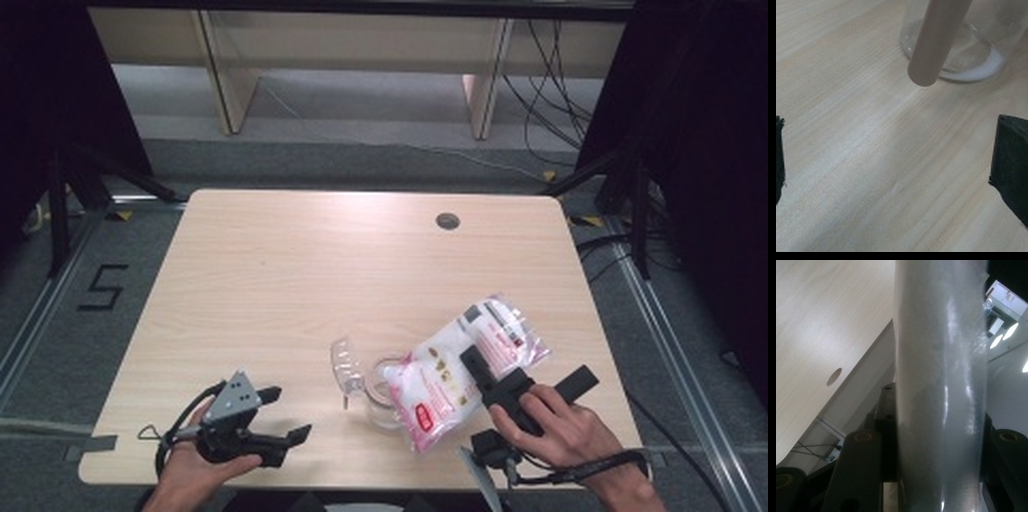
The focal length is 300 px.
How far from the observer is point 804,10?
225 mm

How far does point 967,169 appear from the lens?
17.2 centimetres

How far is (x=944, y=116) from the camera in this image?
19.1cm

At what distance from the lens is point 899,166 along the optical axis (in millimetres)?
164

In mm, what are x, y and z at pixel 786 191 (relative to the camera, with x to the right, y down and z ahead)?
(-57, 32, 142)

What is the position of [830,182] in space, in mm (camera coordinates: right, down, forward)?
(-36, 29, 149)

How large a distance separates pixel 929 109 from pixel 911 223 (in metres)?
0.074

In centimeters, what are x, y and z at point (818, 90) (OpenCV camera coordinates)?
(-5.3, -2.2, 18.2)

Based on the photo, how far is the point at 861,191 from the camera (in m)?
0.151

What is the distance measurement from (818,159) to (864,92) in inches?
2.17

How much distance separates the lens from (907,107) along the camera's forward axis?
189 millimetres

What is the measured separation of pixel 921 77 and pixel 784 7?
0.440 feet

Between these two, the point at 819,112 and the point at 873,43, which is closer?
the point at 819,112

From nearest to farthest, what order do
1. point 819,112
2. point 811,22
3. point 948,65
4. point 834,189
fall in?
1. point 834,189
2. point 819,112
3. point 948,65
4. point 811,22

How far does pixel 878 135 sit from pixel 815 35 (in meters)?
0.096

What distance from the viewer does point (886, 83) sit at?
0.198 metres

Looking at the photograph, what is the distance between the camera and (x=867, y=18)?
0.235m

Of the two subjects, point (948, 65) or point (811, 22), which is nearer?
point (948, 65)

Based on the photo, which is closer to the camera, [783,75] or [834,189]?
[834,189]

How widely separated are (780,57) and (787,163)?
0.080m

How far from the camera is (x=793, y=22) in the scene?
0.214 meters

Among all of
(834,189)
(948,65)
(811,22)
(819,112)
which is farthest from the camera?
(811,22)
